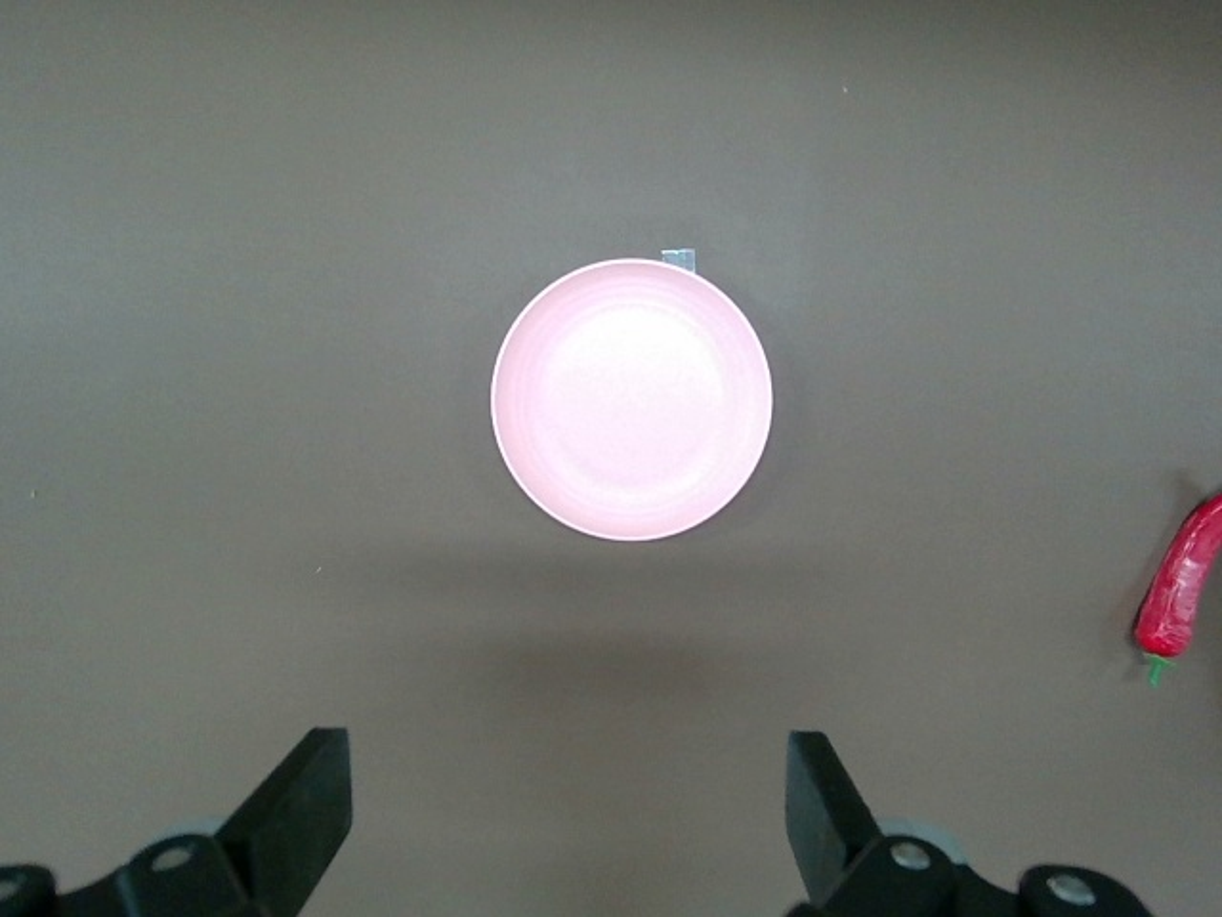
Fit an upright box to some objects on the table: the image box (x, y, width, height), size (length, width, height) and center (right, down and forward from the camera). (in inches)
pink plate: [491, 260, 280, 281], [7.7, 7.6, 0.8], [0.6, -1.6, 21.1] in

